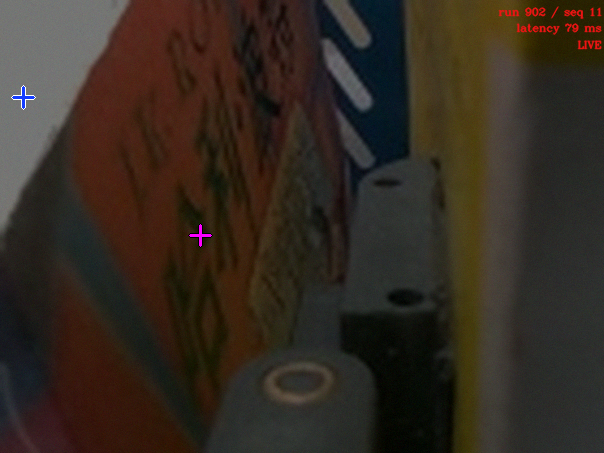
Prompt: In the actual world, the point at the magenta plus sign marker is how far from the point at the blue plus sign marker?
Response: I'd say 2.9 cm.

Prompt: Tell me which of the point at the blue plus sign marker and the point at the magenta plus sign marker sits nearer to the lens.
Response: the point at the blue plus sign marker

